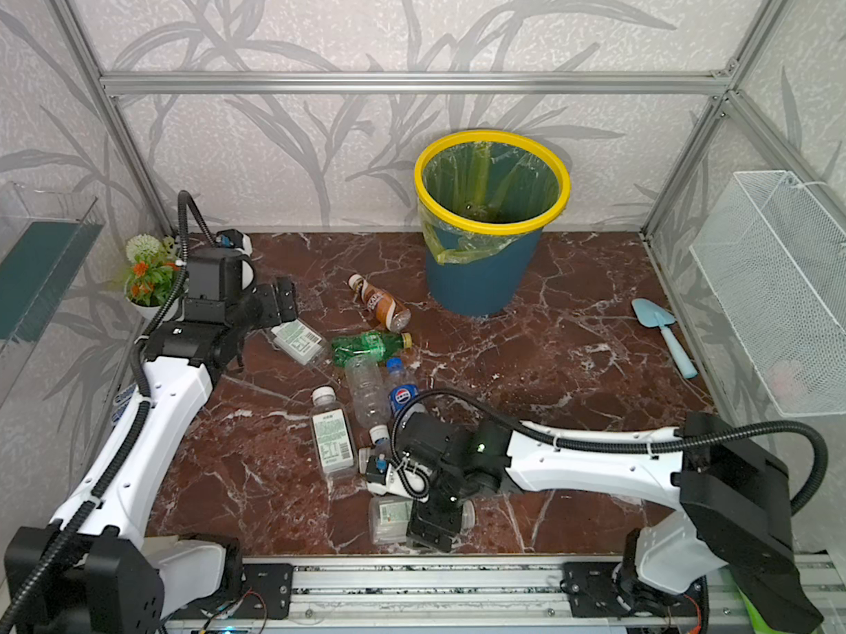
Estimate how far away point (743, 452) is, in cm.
46.0
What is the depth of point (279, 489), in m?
0.85
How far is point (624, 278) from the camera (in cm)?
115.6
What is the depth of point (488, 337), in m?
1.05
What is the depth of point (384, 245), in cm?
121.7
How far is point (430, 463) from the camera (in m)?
0.65
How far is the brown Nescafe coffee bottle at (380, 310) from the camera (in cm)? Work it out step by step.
Edge pixels: (354, 292), (406, 328)
Real size ~ 13.8 cm
Apparent size = sqrt((406 - 354)**2 + (328 - 292)**2) = 63 px
Focal length ~ 510 px
Depth = focal length * real size / apparent size = 510 * 13.8 / 63 = 111.7 cm
